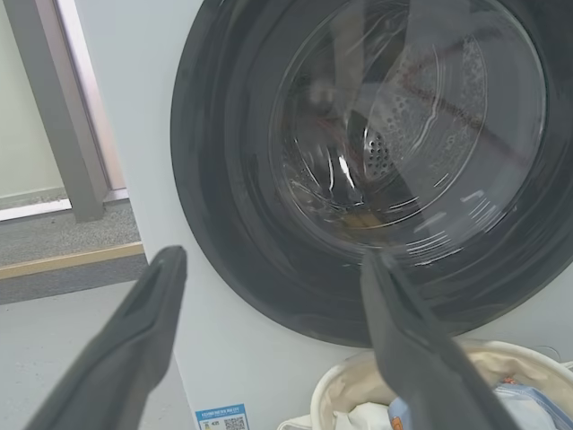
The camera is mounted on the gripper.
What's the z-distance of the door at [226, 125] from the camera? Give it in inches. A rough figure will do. The depth is 16in.
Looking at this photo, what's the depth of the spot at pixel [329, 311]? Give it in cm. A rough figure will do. Maybe 51cm.
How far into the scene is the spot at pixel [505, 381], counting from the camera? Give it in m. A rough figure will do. Close to 0.56m.
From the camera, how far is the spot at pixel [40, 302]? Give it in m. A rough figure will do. Somewhere near 1.21m.
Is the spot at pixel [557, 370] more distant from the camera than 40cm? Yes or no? Yes.
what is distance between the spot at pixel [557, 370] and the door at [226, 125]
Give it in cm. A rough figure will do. Around 47cm.
